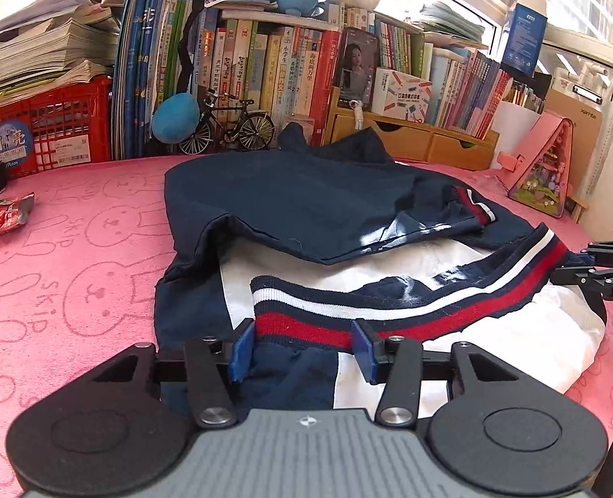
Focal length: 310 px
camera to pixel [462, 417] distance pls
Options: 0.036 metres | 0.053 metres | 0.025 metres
0.053 metres
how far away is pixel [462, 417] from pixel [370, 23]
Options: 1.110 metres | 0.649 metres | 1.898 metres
0.649 metres
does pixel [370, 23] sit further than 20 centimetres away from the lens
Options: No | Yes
Yes
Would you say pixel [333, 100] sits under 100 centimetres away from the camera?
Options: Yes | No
Yes
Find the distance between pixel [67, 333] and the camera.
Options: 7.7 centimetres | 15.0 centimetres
15.0 centimetres
